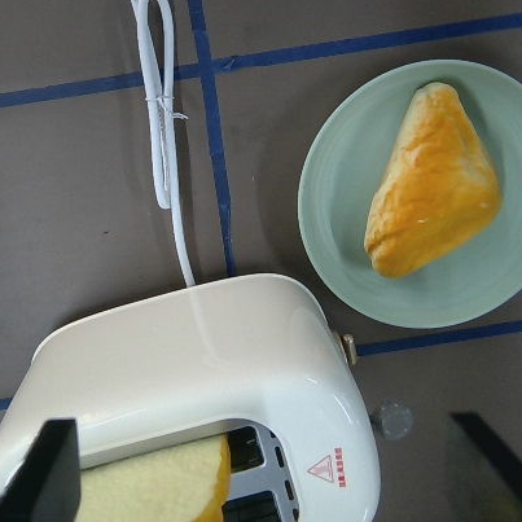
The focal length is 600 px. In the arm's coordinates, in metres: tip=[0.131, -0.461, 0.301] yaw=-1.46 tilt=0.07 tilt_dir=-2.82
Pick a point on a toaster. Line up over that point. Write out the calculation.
Toaster: at (184, 367)
Spot straight below the gripper: (223, 221)
Gap right in the image ≈ -0.027 m
Gap up in the image ≈ -0.062 m
Image right, in the arm's axes = (cos(yaw), sin(yaw)) = (cos(-1.46), sin(-1.46)) = (0.111, -0.994)
Image up, in the arm's axes = (-sin(yaw), cos(yaw)) = (0.994, 0.111)
Move = gap right × image right + gap up × image up = -0.027 × (0.111, -0.994) + (-0.062) × (0.994, 0.111) = (-0.065, 0.020) m
Goal = tip + move = (0.131, -0.461) + (-0.065, 0.020) = (0.066, -0.441) m
Distance to move = √((-0.065)² + 0.020²) = 0.068 m
Lined up before the move (within 0.02 m)? 0.068 ≥ 0.02, so no
